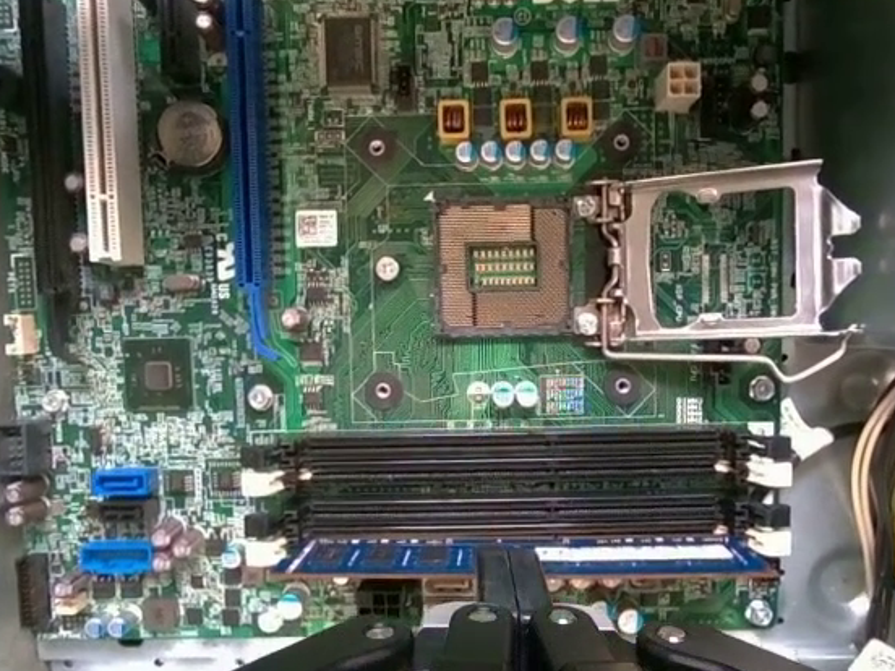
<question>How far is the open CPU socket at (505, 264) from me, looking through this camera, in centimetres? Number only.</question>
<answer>19.8</answer>
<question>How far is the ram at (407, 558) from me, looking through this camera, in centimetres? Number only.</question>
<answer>19.0</answer>
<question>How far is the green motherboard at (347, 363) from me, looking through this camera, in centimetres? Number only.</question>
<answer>20.2</answer>
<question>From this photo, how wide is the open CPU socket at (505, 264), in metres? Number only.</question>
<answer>0.039</answer>
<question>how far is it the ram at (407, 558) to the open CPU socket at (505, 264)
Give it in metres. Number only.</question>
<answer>0.093</answer>
